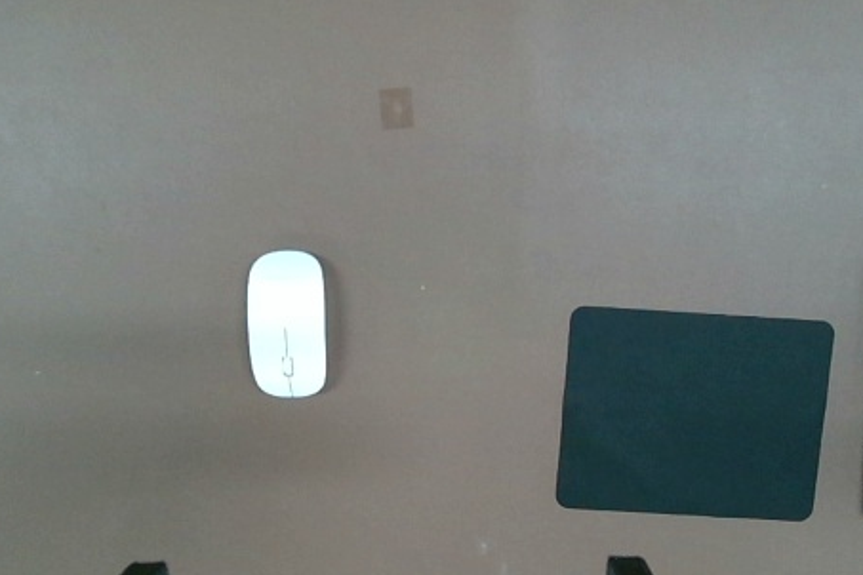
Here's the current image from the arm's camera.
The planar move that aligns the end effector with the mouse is 104 mm left and 30 mm up.
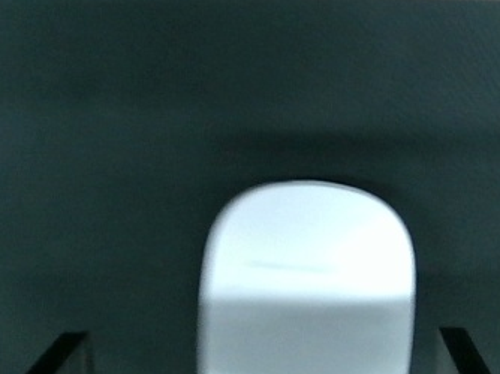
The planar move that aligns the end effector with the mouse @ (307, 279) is 11 mm right and 18 mm up.
